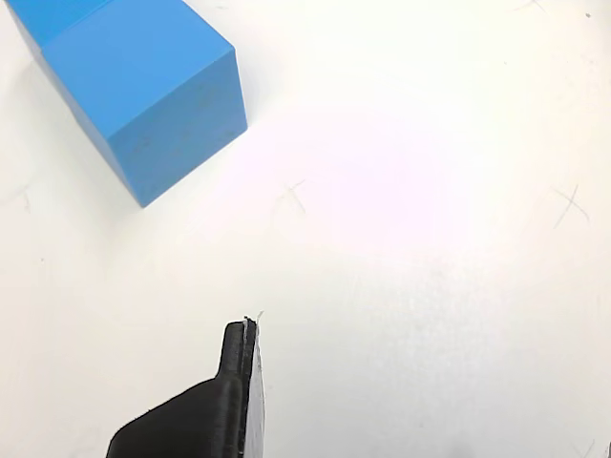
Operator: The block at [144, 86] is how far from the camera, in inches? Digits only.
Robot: 7.7
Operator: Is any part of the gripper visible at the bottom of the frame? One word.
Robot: Yes
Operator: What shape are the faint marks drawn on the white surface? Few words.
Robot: Small crosses, like X's
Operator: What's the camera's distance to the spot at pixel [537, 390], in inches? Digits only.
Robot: 8.4
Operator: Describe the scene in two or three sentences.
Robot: Blue cube-shaped blocks sit against each other at the top left on a white surface, running out of frame. A black gripper finger reaches in from the bottom left. The rest of the surface is mostly empty, with a few faint crosses and small specks.
